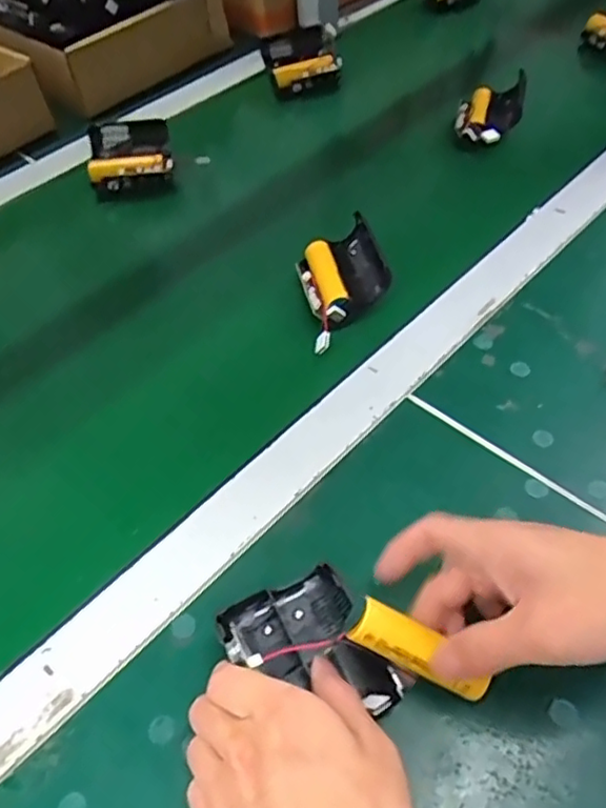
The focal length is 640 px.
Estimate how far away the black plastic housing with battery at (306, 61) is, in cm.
76.2
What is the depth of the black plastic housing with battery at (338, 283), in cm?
49.6
